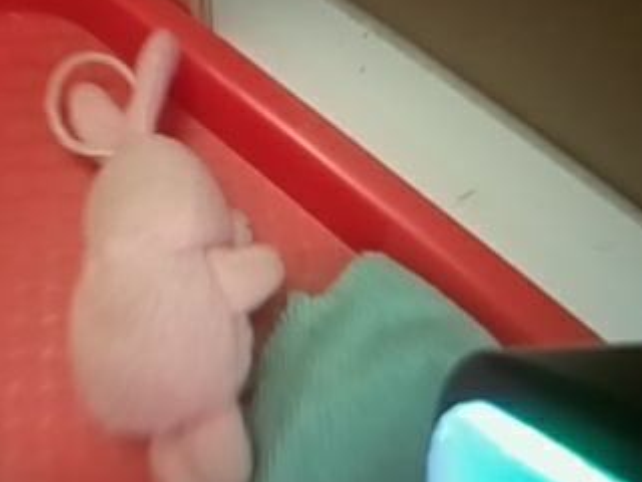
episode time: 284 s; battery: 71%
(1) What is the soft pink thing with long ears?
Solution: a plush bunny
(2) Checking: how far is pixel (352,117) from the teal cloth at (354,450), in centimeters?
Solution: 8.9 cm
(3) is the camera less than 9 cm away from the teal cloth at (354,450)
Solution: no
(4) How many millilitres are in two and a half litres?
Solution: There are 2,500 millilitres in two and a half litres.
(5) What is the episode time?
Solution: 284 s
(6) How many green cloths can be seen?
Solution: There is one green cloth.
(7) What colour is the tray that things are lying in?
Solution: The tray is red.
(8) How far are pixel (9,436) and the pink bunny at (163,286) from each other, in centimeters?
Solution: 6.0 cm
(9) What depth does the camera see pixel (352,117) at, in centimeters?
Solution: 18.8 cm
